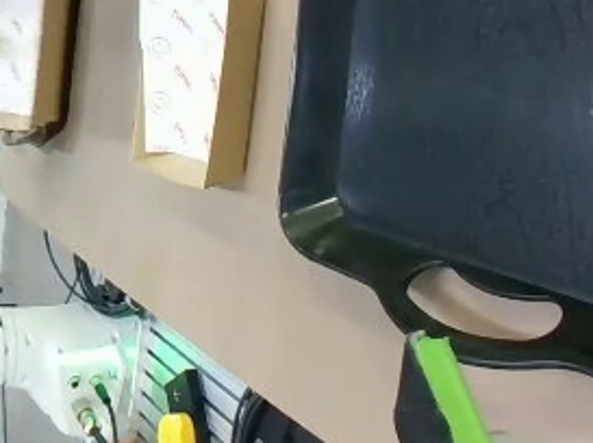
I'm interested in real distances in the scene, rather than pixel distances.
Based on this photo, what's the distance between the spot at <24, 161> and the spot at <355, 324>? The real-world distance between the spot at <24, 161> and the spot at <355, 324> is approximately 27.2 inches.
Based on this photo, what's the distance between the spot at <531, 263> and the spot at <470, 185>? The real-world distance between the spot at <531, 263> and the spot at <470, 185> is approximately 1.9 inches.
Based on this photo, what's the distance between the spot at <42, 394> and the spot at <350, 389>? The real-world distance between the spot at <42, 394> and the spot at <350, 389> is approximately 26.7 inches.
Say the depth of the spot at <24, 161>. The range from the camera to the spot at <24, 161> is 38.8 inches.
